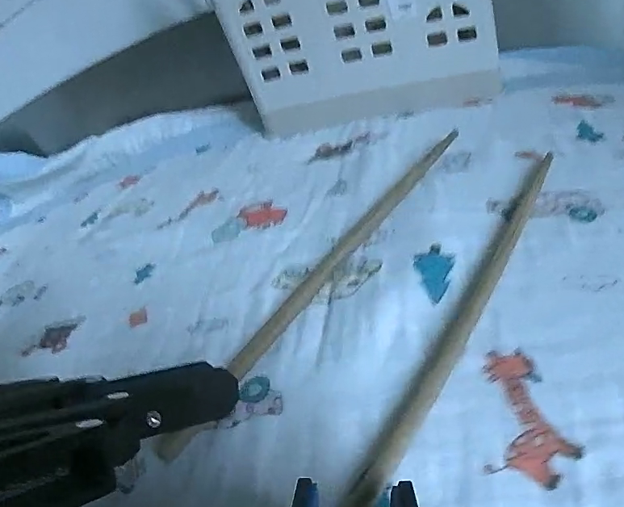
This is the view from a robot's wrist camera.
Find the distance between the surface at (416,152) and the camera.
29.5 cm
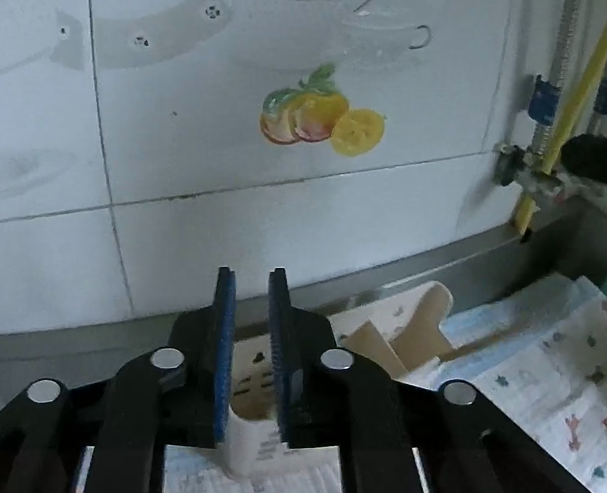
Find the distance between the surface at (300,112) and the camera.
25.0 cm
